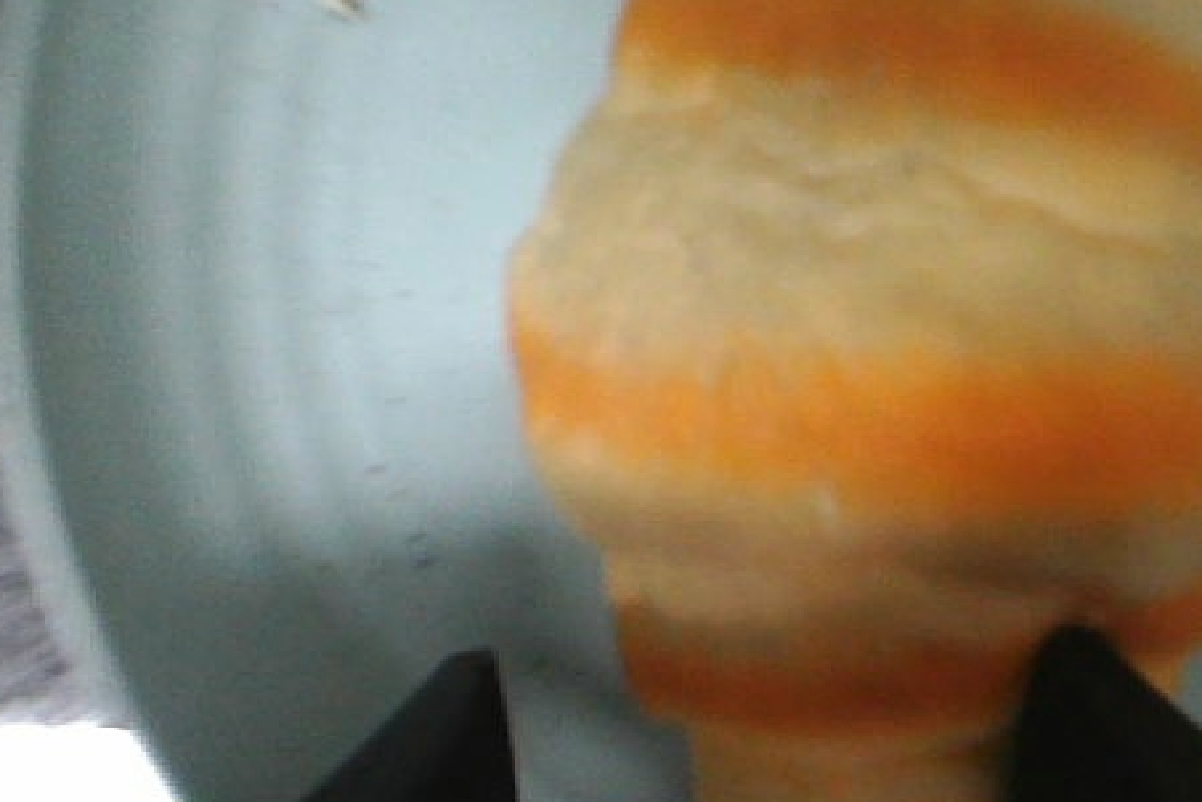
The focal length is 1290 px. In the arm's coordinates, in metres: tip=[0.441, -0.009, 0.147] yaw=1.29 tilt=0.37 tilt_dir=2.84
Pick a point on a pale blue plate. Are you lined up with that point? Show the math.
Pale blue plate: at (237, 312)
Spot straight below the gripper: (785, 742)
Error right in the image ≈ -0.058 m
Error up in the image ≈ 0.043 m
Image right, in the arm's axes = (cos(yaw), sin(yaw)) = (cos(1.29), sin(1.29)) = (0.277, 0.961)
Image up, in the arm's axes = (-sin(yaw), cos(yaw)) = (-0.961, 0.277)
Move = error right × image right + error up × image up = -0.058 × (0.277, 0.961) + 0.043 × (-0.961, 0.277) = (-0.057, -0.044) m
Target = tip + move = (0.441, -0.009) + (-0.057, -0.044) = (0.384, -0.053) m
Distance to move = √((-0.057)² + (-0.044)²) = 0.072 m
Lined up (within 0.02 m)? 0.072 ≥ 0.02, so no
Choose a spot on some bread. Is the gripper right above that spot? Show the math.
Bread: at (924, 362)
Spot straight below the gripper: (785, 742)
Error right in the image ≈ 0.011 m
Error up in the image ≈ 0.033 m
Image right, in the arm's axes = (cos(yaw), sin(yaw)) = (cos(1.29), sin(1.29)) = (0.277, 0.961)
Image up, in the arm's axes = (-sin(yaw), cos(yaw)) = (-0.961, 0.277)
Move = error right × image right + error up × image up = 0.011 × (0.277, 0.961) + 0.033 × (-0.961, 0.277) = (-0.029, 0.020) m
Target = tip + move = (0.441, -0.009) + (-0.029, 0.020) = (0.412, 0.011) m
Distance to move = √((-0.029)² + 0.020²) = 0.035 m
Lined up (within 0.02 m)? 0.035 ≥ 0.02, so no
